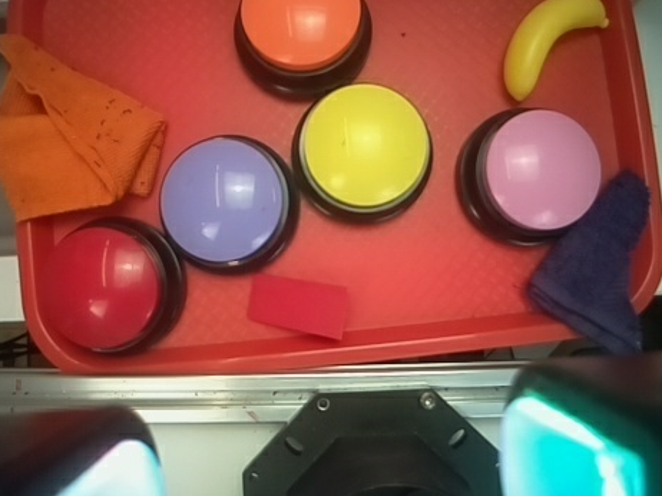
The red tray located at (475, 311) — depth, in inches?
11.9 inches.
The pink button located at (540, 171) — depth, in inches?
10.6 inches.
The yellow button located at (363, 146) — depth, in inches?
10.6 inches.
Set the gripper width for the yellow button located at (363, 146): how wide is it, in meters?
Probably around 0.079 meters.
